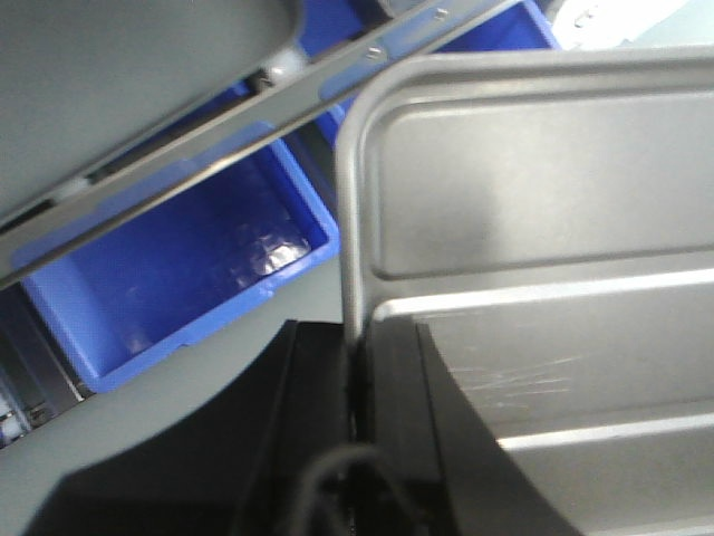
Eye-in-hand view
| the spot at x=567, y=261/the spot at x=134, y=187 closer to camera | The spot at x=567, y=261 |
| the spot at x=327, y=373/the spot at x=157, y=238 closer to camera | The spot at x=327, y=373 |
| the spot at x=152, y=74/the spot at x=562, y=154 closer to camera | The spot at x=562, y=154 |
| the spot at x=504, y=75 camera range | 11.8 centimeters |
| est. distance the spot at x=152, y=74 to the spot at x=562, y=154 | 23.7 centimeters |
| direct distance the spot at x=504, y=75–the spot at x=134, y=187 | 22.8 centimeters |
